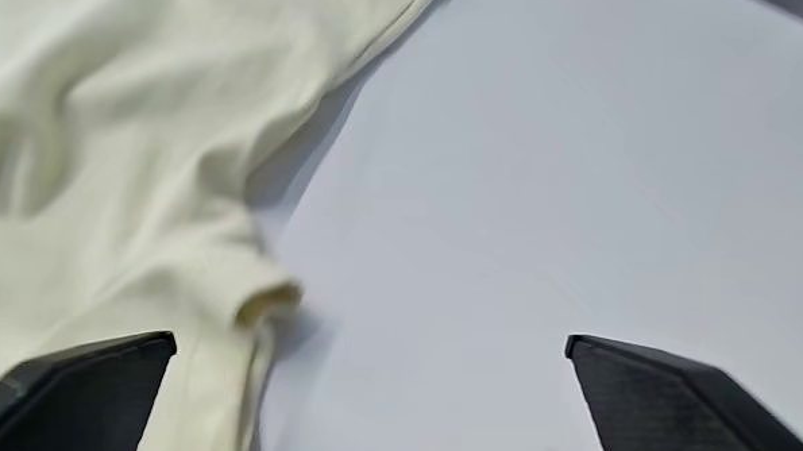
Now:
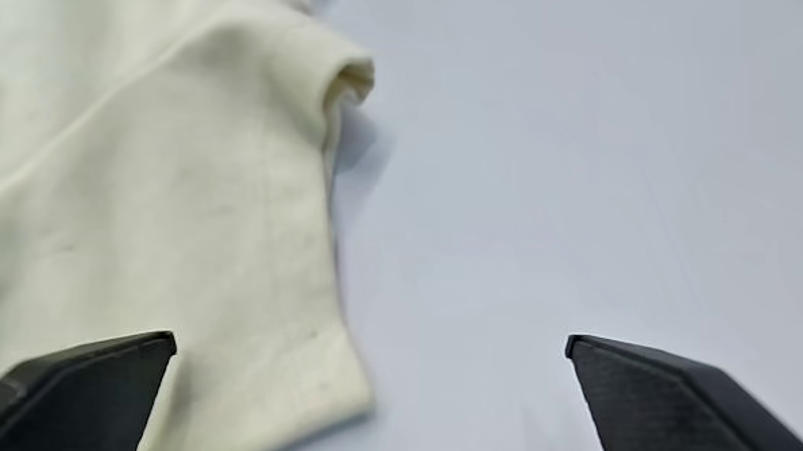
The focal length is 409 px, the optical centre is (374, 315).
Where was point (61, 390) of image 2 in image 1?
on the gripper
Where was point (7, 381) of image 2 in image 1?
on the gripper
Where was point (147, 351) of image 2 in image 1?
on the gripper
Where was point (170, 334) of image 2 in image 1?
on the gripper
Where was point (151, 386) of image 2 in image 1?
on the gripper
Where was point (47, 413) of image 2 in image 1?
on the gripper
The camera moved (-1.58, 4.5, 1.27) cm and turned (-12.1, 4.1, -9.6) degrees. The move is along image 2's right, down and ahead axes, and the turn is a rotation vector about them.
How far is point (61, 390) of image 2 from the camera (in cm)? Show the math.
Match in image 1: it moves with the camera, so can't triangulate
Depth ~ 6.5 cm
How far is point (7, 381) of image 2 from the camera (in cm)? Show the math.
Match in image 1: it moves with the camera, so can't triangulate
Depth ~ 6.3 cm
